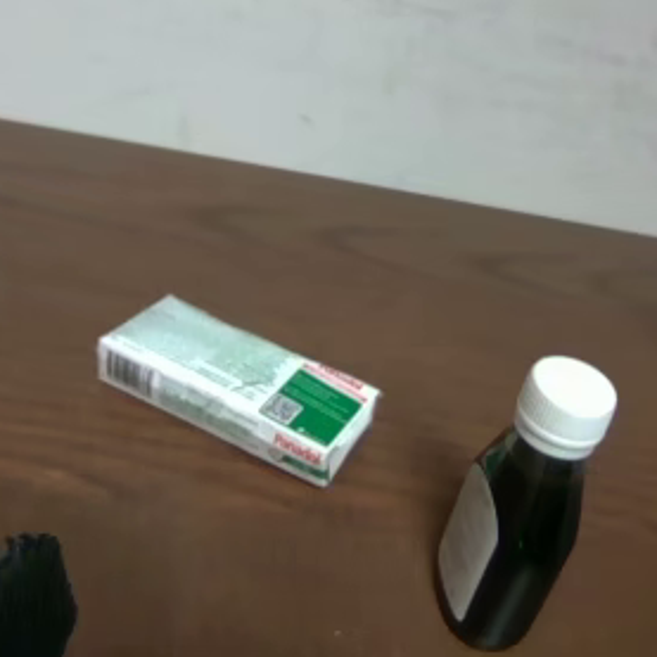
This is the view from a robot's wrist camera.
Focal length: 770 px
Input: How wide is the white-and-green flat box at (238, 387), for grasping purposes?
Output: Maybe 1.9 inches.
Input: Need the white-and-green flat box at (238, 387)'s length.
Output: About 4.9 inches.
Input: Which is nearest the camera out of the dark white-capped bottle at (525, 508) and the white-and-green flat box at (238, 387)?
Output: The dark white-capped bottle.
